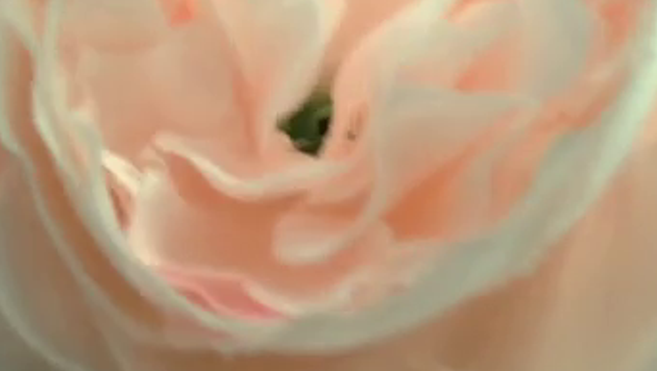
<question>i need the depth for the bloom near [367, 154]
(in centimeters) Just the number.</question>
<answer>6.2</answer>
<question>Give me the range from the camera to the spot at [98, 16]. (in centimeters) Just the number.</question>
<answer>6.1</answer>
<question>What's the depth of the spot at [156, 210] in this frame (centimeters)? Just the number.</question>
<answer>6.1</answer>
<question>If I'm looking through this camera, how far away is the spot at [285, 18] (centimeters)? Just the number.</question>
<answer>6.3</answer>
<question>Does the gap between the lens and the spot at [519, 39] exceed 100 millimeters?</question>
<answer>No.</answer>
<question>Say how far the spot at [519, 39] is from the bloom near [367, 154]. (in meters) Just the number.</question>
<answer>0.014</answer>
